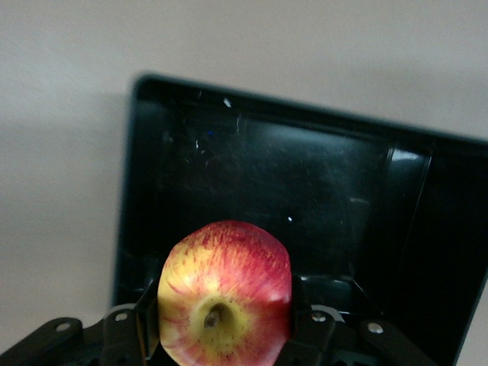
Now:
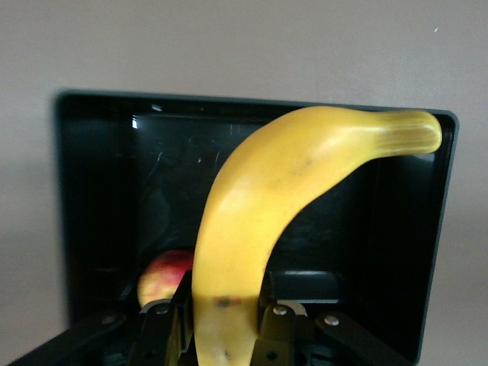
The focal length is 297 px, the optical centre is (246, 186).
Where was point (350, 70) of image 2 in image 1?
[412, 90]
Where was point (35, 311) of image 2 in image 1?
[58, 293]
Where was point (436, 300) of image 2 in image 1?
hidden
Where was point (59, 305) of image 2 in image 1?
[84, 290]
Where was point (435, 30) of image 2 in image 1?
out of view
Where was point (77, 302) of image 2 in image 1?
[122, 294]
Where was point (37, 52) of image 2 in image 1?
[100, 25]
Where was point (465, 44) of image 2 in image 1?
out of view
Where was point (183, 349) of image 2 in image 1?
on the gripper
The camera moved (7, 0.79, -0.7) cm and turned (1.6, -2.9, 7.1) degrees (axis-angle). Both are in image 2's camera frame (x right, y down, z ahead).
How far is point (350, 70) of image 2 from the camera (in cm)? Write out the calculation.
Match in image 1: (412, 90)
Lens distortion: small
Corrected for the turn = (412, 90) rotated by (-1.6, 2.9, -7.1) degrees = (417, 75)
Shift in x = 417 - 350 = 67 px
Pixels from centre = 417 - 246 = 171 px
Depth = (focal length * move right - pixels from centre * move ahead) / shift = (297 * 7 - 171 * (-0.7)) / 67 = (2079 - (-119.7)) / 67 = 2198.7 / 67 = 32.8 cm
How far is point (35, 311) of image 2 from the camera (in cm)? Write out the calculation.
Match in image 1: (58, 293)
Lens distortion: small
Corrected for the turn = (58, 293) rotated by (-1.6, 2.9, -7.1) degrees = (91, 320)
Shift in x = 91 - 35 = 56 px
Pixels from centre = 91 - 246 = -155 px
Depth = (focal length * move right - pixels from centre * move ahead) / shift = (297 * 7 - (-155) * (-0.7)) / 56 = (2079 - 108.5) / 56 = 1970.5 / 56 = 35.2 cm
